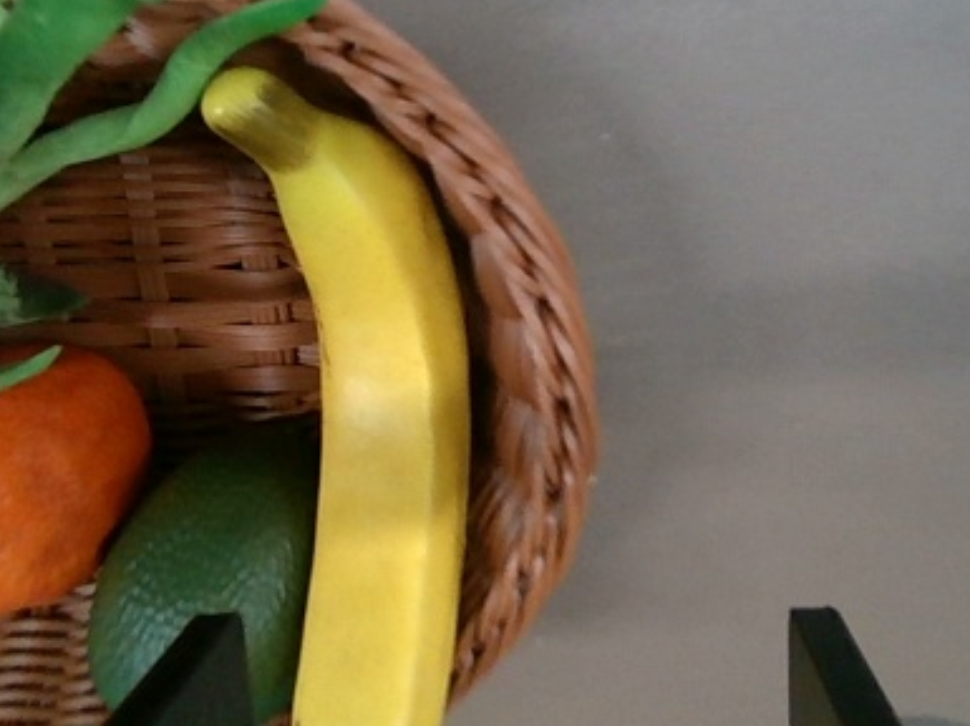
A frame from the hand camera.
1. Estimate the gripper-frame move that brings the fingertips to the basket at column 165, row 230. Answer in a sentence.
The arm brings its fingertips to the basket at column 165, row 230 by translating the gripper 108 mm left, 60 mm up and 124 mm forward.
2. Shift the hand to face the banana at column 351, row 192: how much over and up or down? Answer in a sentence.
To center the banana at column 351, row 192 on the tool axis, the gripper moves 43 mm left and 72 mm up.
3. Say the depth of the banana at column 351, row 192. Answer in a sentence.
In this image, the depth of the banana at column 351, row 192 is roughly 231 mm.
